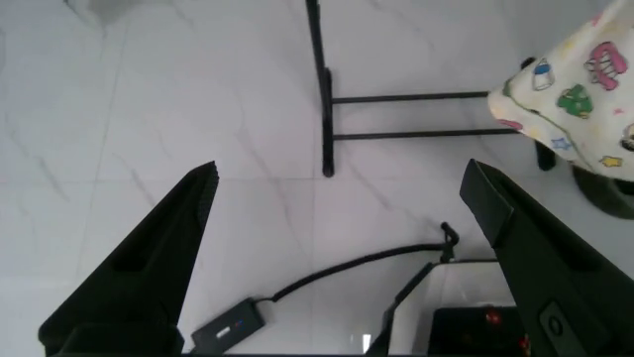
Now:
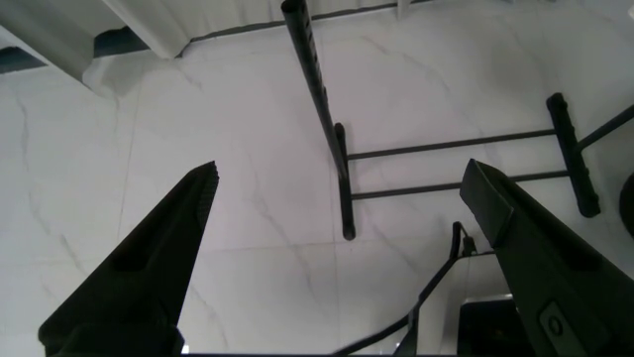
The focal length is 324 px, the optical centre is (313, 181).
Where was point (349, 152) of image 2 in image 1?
[334, 96]
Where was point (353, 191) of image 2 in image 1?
[335, 132]
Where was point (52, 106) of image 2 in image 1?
[33, 28]
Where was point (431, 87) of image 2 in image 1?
[417, 43]
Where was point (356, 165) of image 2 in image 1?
[340, 108]
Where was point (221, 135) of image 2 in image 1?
[210, 71]
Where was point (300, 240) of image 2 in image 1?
[281, 174]
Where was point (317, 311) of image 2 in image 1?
[292, 240]
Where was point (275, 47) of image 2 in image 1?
out of view
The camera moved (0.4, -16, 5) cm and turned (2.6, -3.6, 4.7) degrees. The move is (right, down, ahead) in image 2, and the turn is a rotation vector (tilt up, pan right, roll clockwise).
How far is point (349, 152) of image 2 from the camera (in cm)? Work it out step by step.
Match in image 1: (334, 96)
Lens distortion: small
Corrected for the turn = (334, 96) rotated by (-2.6, 3.6, -4.7) degrees = (348, 109)
Parallax in y = 109 − 152 = -43 px
Pixels from centre = 109 − 181 = -72 px
Depth = (focal length × move down − pixels from centre × move ahead) / parallax = (324 × (-16) − (-72) × 5) / (-43) = (-5184 − (-360)) / (-43) = -4824 / (-43) = 112.2 cm
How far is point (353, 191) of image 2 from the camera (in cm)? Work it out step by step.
Match in image 1: (335, 132)
Lens distortion: small
Corrected for the turn = (335, 132) rotated by (-2.6, 3.6, -4.7) degrees = (352, 144)
Parallax in y = 144 − 191 = -47 px
Pixels from centre = 144 − 181 = -37 px
Depth = (focal length × move down − pixels from centre × move ahead) / parallax = (324 × (-16) − (-37) × 5) / (-47) = (-5184 − (-185)) / (-47) = -4999 / (-47) = 106.4 cm
